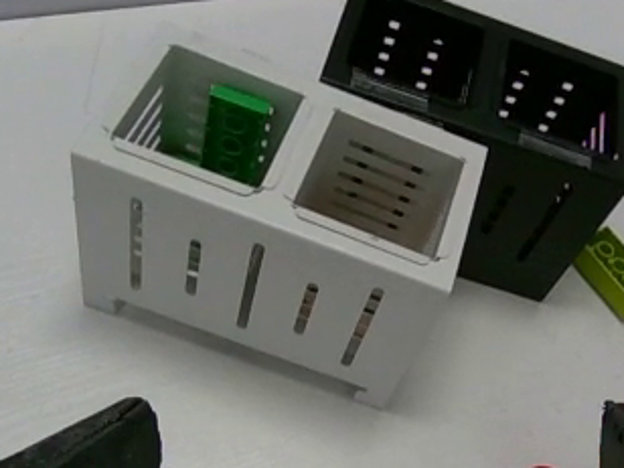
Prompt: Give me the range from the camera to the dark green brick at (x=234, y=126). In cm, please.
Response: 45.1 cm

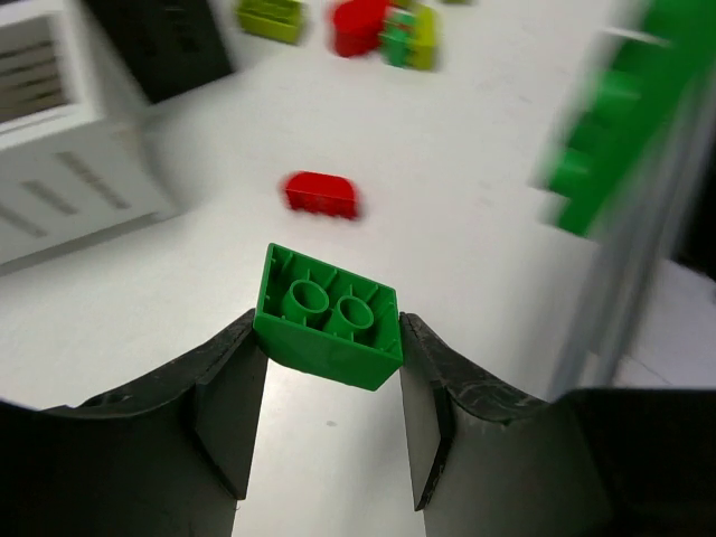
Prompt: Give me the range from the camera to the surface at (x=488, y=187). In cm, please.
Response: 38.1 cm

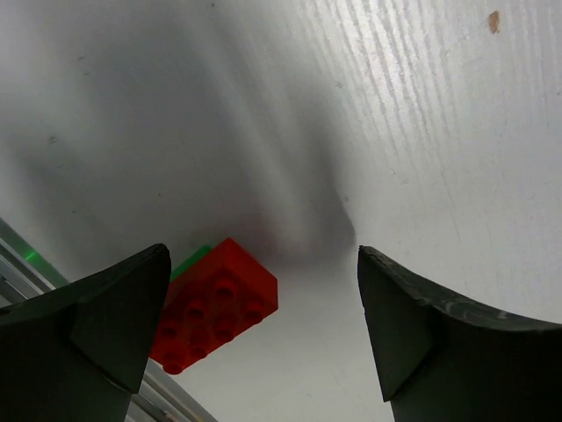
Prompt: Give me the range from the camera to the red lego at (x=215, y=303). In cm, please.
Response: 14.0 cm

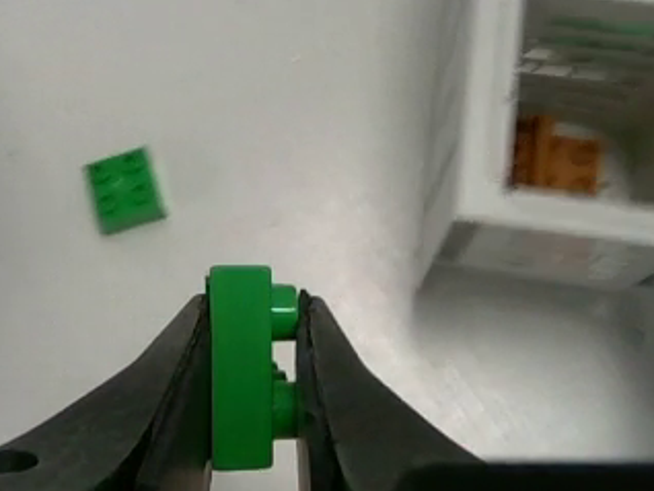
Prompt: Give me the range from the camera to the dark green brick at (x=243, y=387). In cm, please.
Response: 12.5 cm

